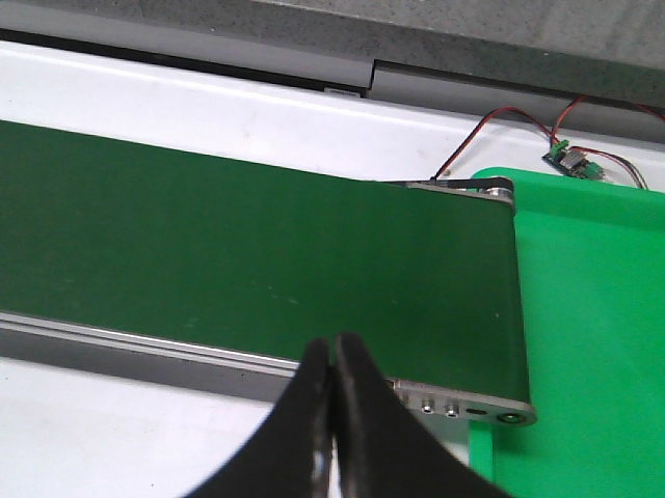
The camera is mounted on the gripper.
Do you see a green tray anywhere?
Yes
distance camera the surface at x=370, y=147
49.2 centimetres
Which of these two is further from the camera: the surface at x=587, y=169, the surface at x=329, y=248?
The surface at x=587, y=169
